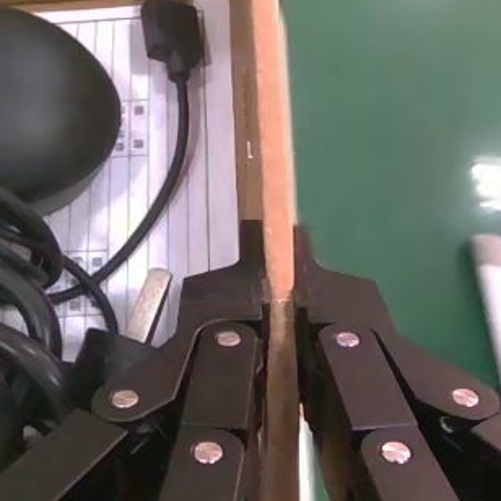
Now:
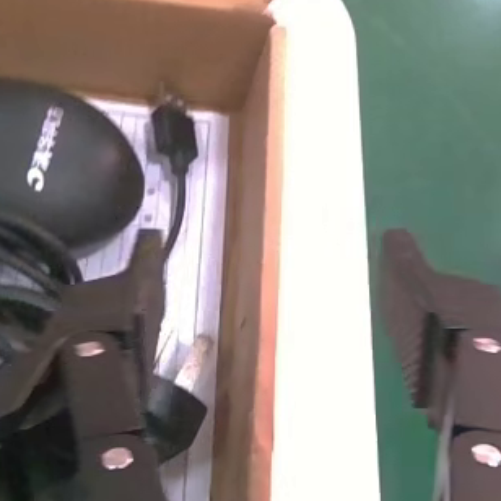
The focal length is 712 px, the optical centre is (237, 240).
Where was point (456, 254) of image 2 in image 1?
[394, 227]
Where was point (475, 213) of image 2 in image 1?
[413, 186]
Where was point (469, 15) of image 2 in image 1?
out of view
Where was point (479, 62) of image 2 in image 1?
[414, 35]
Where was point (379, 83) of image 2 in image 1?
[316, 57]
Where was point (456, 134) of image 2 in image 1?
[393, 107]
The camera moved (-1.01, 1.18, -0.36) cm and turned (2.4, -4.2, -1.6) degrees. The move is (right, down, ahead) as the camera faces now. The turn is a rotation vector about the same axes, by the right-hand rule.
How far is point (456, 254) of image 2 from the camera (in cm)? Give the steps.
In image 1: (394, 227)
Lens distortion: small
Without the rotation = (394, 227) rotated by (-2.4, 4.2, 1.6) degrees = (450, 262)
Disparity in y = 262 − 254 = 8 px, too small to triangulate
Depth by eye ≈ 102.4 cm
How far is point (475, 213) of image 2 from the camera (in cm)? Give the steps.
In image 1: (413, 186)
Lens distortion: small
Without the rotation = (413, 186) rotated by (-2.4, 4.2, 1.6) degrees = (470, 221)
Disparity in y = 221 − 213 = 8 px, too small to triangulate
Depth by eye ≈ 105.2 cm
